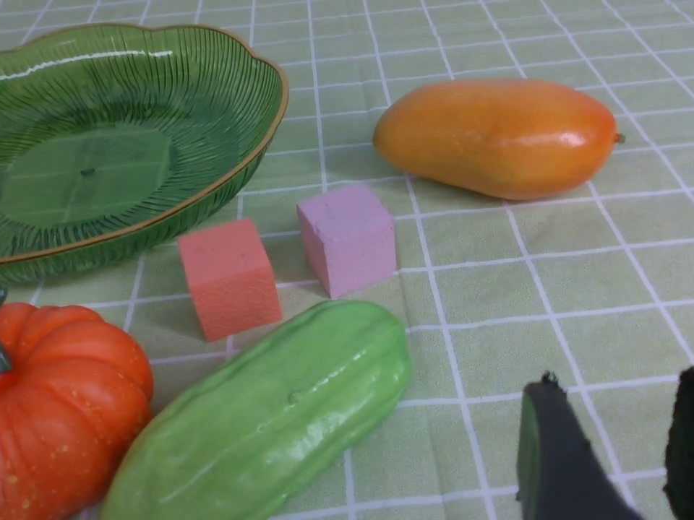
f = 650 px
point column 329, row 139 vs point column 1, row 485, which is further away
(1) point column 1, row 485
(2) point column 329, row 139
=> 2
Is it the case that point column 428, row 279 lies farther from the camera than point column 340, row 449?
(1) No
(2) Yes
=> 2
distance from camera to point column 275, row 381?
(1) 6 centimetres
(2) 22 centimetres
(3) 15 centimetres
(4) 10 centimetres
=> 2
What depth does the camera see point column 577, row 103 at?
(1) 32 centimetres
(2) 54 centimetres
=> 1
